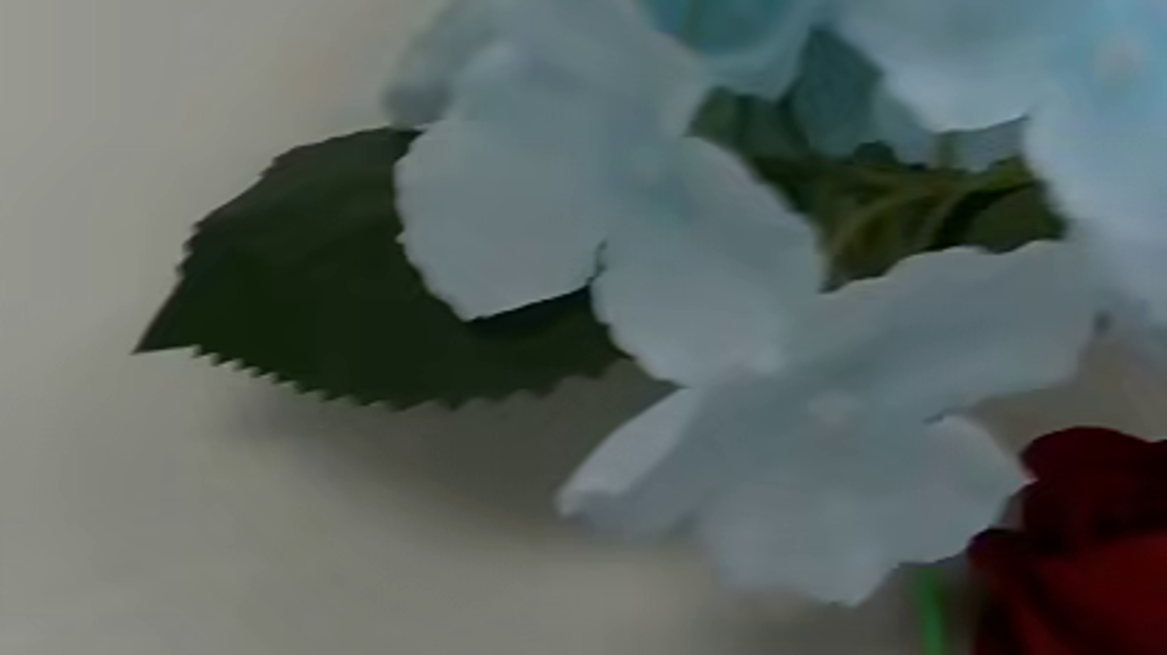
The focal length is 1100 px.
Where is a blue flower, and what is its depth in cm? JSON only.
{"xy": [857, 446], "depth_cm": 13.3}
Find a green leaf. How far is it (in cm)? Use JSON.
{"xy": [314, 272], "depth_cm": 15.6}
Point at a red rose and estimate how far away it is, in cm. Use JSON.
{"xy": [1070, 631], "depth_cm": 15.8}
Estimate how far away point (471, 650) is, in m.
0.197
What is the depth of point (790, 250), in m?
0.119
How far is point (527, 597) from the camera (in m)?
0.199
